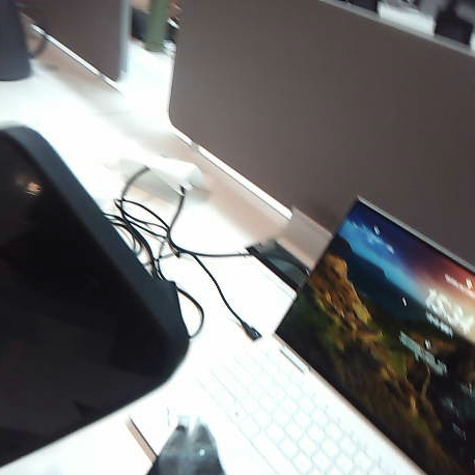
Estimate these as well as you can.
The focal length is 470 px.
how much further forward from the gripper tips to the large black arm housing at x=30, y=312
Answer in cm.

4.5 cm in the pointing direction.

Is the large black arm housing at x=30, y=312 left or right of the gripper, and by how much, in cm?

About 5.1 cm to the left.

